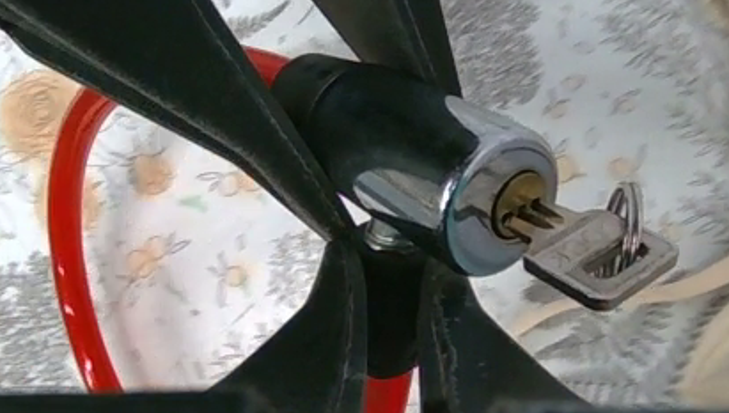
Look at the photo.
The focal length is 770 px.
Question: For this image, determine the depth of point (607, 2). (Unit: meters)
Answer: 0.319 meters

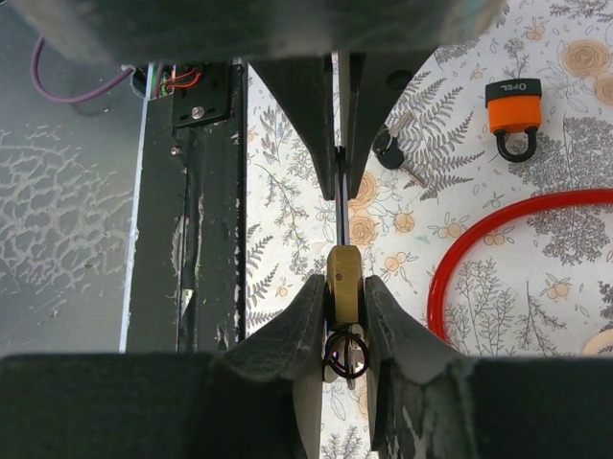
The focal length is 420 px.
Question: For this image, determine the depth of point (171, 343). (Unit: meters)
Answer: 0.403 meters

